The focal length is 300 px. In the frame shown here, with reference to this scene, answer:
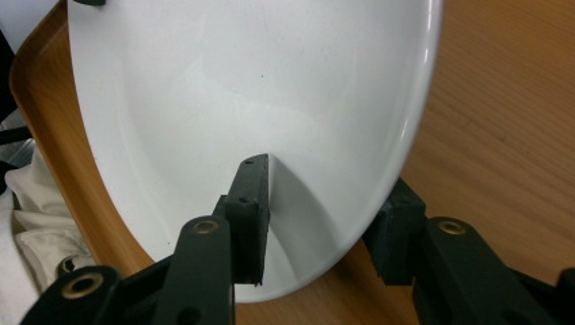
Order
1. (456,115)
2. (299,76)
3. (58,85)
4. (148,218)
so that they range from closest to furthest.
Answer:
(299,76), (456,115), (148,218), (58,85)

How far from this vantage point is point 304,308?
0.422 ft

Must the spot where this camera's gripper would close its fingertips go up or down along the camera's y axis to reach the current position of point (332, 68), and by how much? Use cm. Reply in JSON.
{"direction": "up", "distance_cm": 3.3}

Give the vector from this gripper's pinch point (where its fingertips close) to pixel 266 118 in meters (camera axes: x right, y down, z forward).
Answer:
(-0.016, -0.022, -0.005)

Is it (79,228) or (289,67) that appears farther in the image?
(79,228)

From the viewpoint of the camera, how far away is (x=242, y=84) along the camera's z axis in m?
0.118

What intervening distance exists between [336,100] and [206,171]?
8.1cm

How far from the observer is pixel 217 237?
0.065 metres

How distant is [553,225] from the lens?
10.8 centimetres

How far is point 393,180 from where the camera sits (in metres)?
0.071

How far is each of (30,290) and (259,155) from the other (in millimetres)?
220

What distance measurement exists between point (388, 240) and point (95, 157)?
18.3cm

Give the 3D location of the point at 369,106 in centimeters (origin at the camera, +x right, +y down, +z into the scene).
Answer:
(2.1, -1.4, 7.5)

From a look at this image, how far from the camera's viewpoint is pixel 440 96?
0.431 ft

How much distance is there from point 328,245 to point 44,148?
0.214 meters

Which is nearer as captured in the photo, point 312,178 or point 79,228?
point 312,178

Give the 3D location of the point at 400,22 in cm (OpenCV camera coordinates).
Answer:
(2.5, -3.1, 6.6)

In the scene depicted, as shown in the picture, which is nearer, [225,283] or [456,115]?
[225,283]

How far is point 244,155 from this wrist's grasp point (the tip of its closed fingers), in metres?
0.029

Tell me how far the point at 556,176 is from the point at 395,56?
0.094 m

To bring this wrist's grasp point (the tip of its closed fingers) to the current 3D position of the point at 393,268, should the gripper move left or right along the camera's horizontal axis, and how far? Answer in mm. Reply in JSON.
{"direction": "right", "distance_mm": 19}

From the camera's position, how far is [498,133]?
0.121 meters

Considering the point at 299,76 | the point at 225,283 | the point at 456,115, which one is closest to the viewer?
the point at 225,283

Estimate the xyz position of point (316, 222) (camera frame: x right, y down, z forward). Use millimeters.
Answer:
(9, 18, 87)

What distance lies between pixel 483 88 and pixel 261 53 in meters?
0.097

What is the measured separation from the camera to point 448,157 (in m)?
0.125

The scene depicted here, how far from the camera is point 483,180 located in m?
0.118
